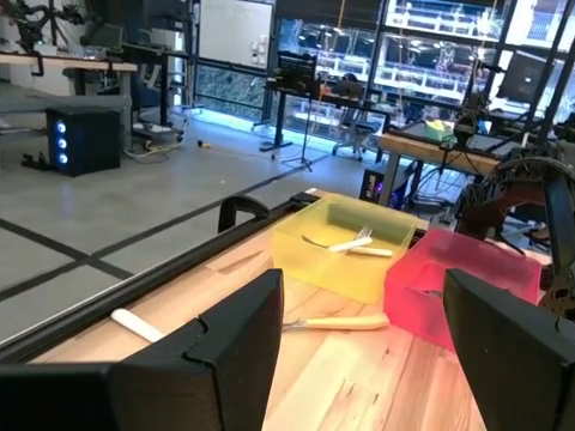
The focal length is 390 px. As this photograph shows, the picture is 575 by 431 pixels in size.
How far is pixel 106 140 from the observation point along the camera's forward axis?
3.18m

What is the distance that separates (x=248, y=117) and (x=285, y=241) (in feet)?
15.70

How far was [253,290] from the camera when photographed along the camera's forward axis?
0.09m

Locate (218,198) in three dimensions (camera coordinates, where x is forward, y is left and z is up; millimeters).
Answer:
(3065, 522, 134)

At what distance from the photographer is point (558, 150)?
0.34 metres

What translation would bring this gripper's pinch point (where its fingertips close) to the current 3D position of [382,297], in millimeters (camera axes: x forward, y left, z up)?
(432, -114, -97)

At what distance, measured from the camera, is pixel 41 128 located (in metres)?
3.14

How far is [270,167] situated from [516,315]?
12.989 feet

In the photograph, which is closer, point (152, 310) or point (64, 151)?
point (152, 310)

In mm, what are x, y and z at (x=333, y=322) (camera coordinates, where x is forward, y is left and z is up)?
(479, -58, -134)

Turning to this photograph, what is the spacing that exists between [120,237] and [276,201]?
121.1 cm

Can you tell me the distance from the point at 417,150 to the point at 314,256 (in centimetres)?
155.8

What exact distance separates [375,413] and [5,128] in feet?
11.38

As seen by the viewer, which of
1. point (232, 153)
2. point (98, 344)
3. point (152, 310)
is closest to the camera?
point (98, 344)

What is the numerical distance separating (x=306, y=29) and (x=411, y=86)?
1408mm

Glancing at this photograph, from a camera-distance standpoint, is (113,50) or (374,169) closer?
(374,169)

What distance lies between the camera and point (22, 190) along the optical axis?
273.8cm

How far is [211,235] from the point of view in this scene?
8.125 feet

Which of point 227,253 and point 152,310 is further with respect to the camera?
point 227,253

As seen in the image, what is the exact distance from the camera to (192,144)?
4351mm

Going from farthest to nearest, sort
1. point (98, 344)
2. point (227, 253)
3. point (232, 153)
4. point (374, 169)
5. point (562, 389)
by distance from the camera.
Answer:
point (232, 153)
point (374, 169)
point (227, 253)
point (98, 344)
point (562, 389)

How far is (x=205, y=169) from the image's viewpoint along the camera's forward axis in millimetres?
3640

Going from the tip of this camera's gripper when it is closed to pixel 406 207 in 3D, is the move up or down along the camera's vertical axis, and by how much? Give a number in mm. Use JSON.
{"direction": "up", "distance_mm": 82}

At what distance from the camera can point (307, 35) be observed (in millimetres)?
4525

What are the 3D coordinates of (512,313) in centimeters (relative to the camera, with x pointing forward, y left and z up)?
(7.2, -4.5, -1.9)

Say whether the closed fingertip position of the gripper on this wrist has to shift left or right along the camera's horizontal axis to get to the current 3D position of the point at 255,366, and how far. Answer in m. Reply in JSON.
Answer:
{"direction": "left", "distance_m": 0.028}

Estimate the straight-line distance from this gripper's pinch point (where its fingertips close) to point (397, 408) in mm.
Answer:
330
